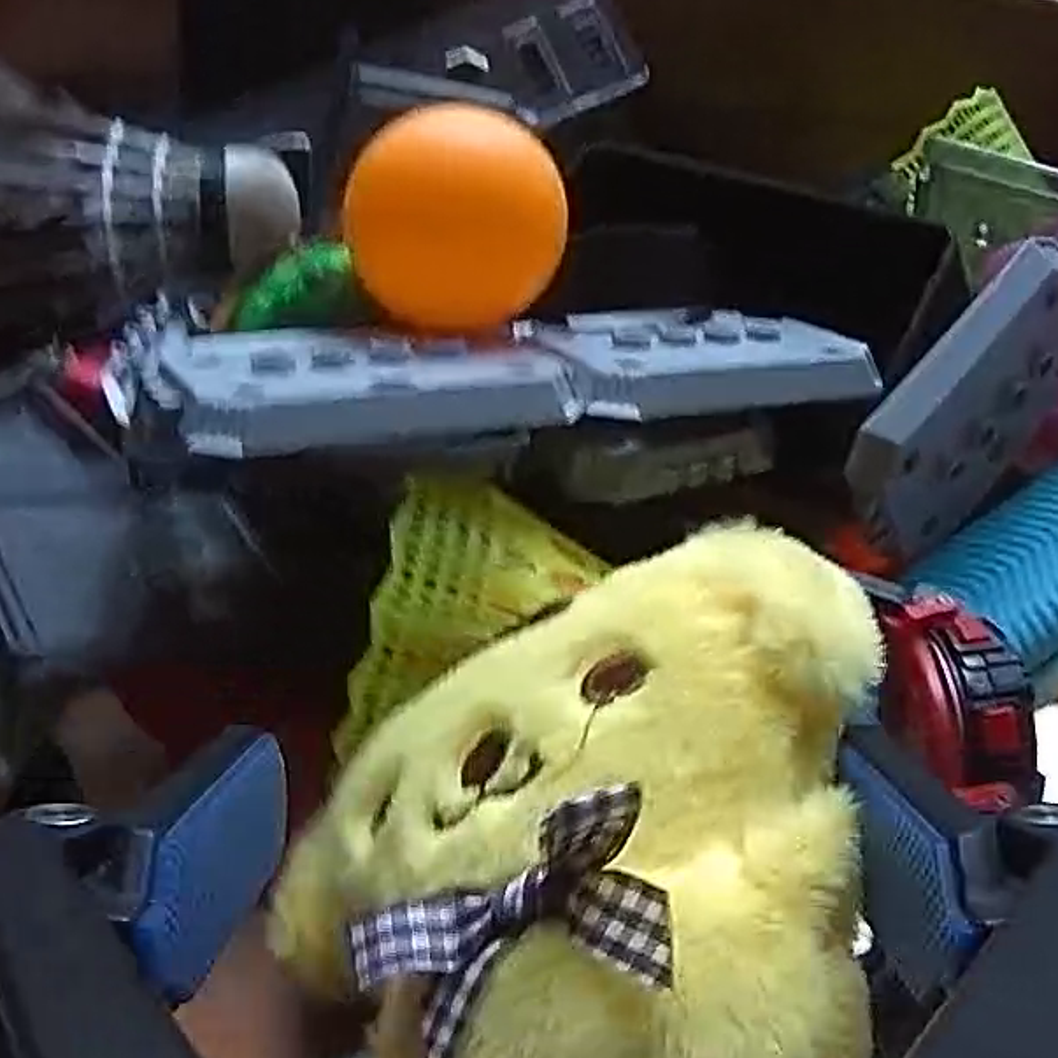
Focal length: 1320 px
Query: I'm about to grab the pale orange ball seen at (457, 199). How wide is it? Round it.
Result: 4 centimetres
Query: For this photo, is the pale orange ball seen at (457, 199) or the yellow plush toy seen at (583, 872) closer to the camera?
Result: The yellow plush toy
